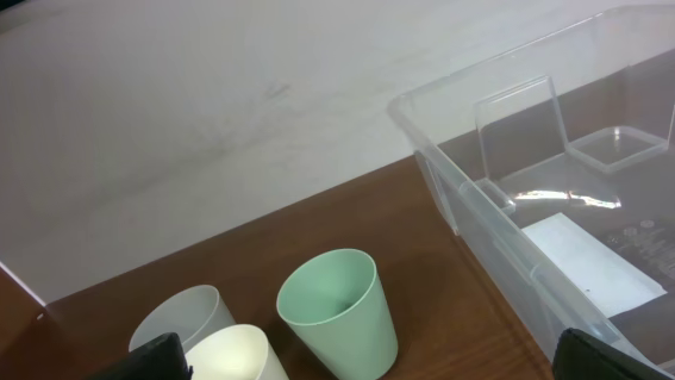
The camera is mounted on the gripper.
How far should the jaws open to grab the green cup? Tell me briefly.
Roughly 64 mm.
What's the real length of the green cup, longest dimension? Tell me briefly.
I'd guess 102 mm.
